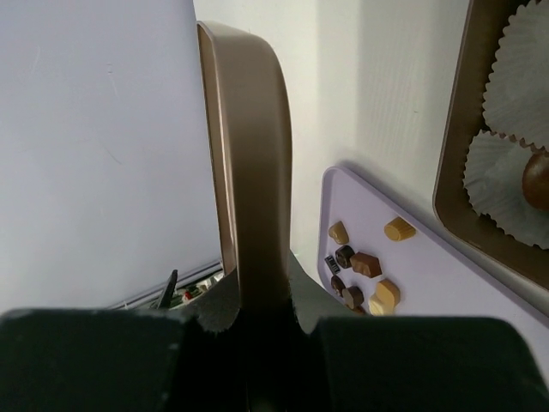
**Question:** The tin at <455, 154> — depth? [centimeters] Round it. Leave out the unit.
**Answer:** 19

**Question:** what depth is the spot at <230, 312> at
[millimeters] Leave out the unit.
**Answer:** 77

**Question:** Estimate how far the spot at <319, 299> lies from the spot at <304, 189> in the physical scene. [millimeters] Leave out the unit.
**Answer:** 383

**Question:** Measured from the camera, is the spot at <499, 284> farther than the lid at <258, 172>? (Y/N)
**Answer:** Y.

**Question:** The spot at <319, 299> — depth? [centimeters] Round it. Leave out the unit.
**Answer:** 9

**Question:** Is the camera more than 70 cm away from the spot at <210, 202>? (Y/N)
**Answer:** Y.

